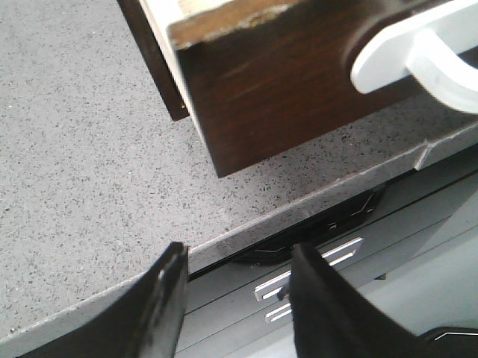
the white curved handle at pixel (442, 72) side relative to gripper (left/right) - right
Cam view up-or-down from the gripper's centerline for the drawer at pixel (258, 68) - up
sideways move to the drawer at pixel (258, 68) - 0.6 cm right
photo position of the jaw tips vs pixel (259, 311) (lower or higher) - higher
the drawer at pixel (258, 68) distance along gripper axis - 1.2 cm
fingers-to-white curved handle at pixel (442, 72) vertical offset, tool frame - 5.8 cm up
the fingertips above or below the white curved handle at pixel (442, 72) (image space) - below
